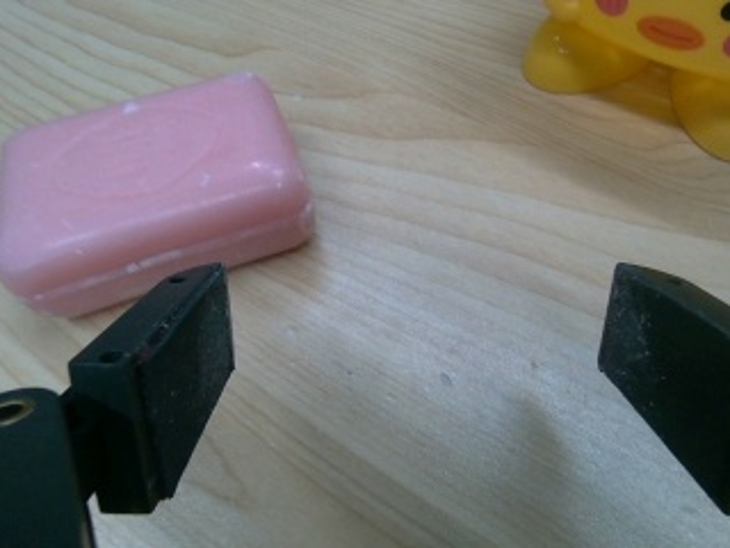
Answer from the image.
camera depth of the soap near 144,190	12.2cm.
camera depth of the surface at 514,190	15.2cm.
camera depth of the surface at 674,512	10.5cm.
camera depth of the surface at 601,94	17.3cm.
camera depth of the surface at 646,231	14.2cm.
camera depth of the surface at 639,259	13.8cm.
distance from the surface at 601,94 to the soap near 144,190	15.3cm.
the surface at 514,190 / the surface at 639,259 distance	4.1cm.
